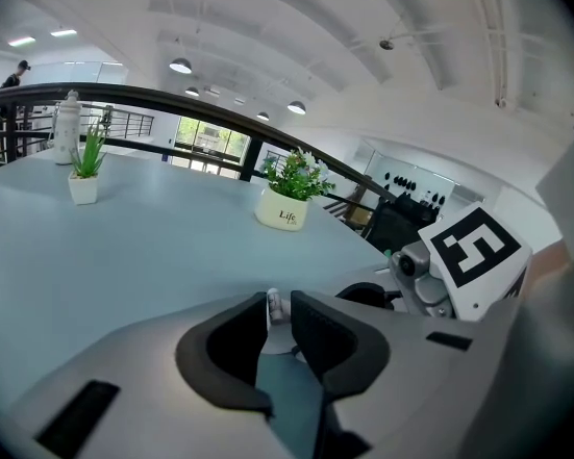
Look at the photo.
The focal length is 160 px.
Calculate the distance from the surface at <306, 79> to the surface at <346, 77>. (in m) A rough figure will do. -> approx. 1.17 m
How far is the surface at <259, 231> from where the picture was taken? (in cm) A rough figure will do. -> approx. 32 cm
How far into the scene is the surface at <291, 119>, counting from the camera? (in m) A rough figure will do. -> approx. 5.24 m
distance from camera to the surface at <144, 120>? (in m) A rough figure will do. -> approx. 3.50 m
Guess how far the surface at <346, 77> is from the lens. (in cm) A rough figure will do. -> approx. 296 cm
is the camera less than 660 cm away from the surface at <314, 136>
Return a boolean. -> true
